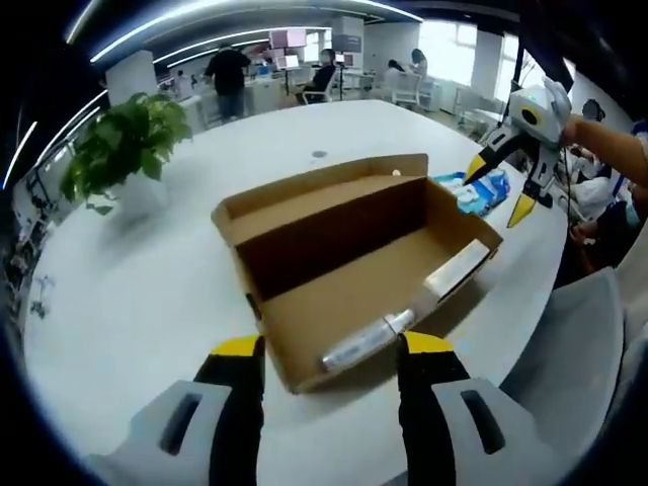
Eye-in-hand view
(1) farther from camera: the spot at pixel (296, 239) than the spot at pixel (315, 100)? Reply YES or NO.
Solution: NO
(2) Tell me how far into the scene the blue soft wipes pack at (476, 190) sits, measured from the camera. Round it.
Solution: 37 cm
(3) Work out which of the brown cardboard shoe box at (354, 274) and the small tube at (370, 341) is closer to the camera.
Solution: the small tube
(4) How far would I have to move to get from the blue soft wipes pack at (476, 190) to the spot at pixel (383, 61) in a straight line? Round it.
Solution: 556 cm
